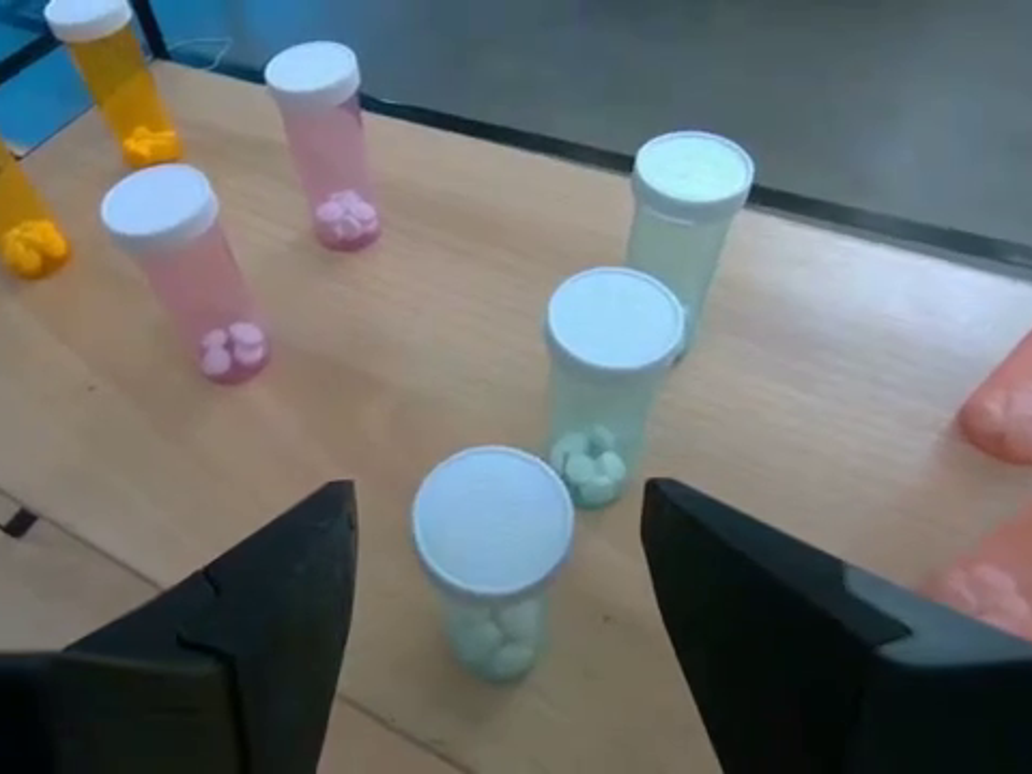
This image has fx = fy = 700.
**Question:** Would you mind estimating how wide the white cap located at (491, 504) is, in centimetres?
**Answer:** 2.5 centimetres

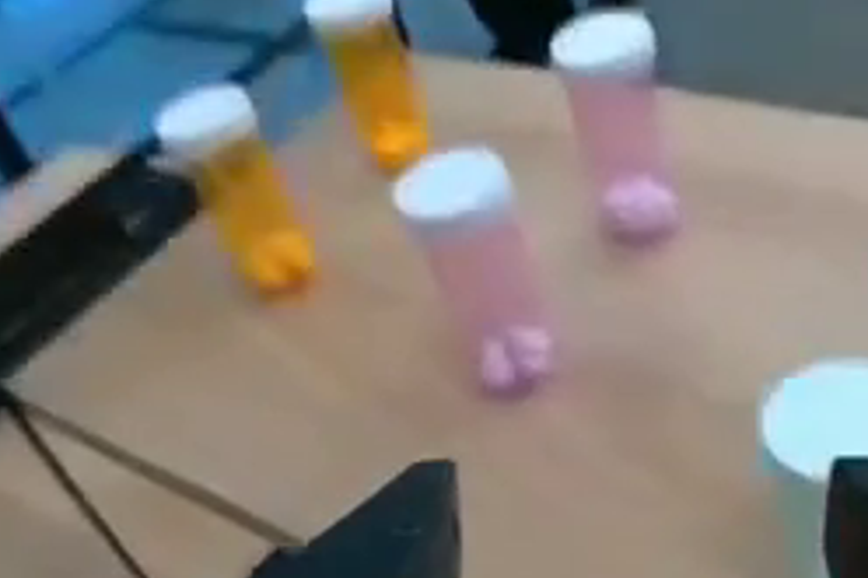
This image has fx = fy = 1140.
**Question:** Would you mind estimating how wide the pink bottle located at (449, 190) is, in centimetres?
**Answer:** 2.3 centimetres

